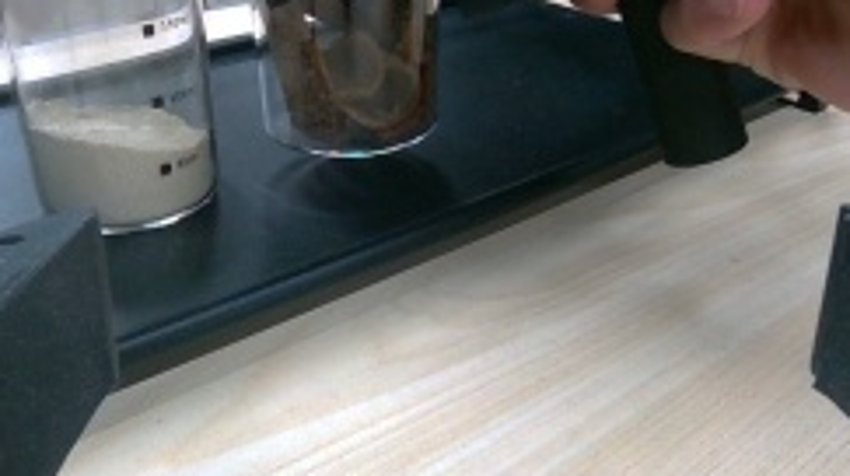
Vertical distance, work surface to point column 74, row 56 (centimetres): 6.8
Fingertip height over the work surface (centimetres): 7.4
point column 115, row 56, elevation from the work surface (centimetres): 6.8
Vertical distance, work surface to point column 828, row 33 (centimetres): 8.2
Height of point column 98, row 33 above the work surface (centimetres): 7.4
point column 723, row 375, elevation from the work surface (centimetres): 0.0
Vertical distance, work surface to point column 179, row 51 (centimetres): 6.5
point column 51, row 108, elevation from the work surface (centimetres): 5.3
